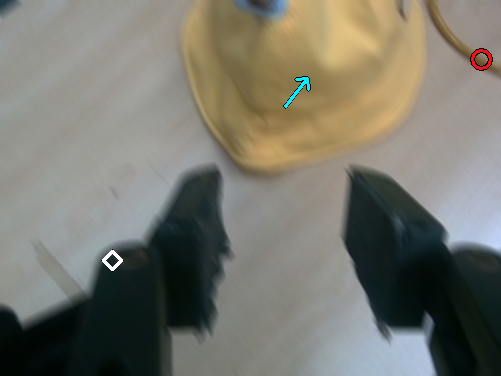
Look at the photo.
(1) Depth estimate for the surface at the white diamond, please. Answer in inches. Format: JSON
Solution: {"estimate_in": 2.8}
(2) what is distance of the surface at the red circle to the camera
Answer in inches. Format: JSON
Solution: {"estimate_in": 10.6}
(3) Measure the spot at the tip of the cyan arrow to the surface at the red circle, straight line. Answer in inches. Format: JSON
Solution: {"estimate_in": 6.4}
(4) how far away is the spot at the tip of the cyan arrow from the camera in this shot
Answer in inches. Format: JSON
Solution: {"estimate_in": 7.8}
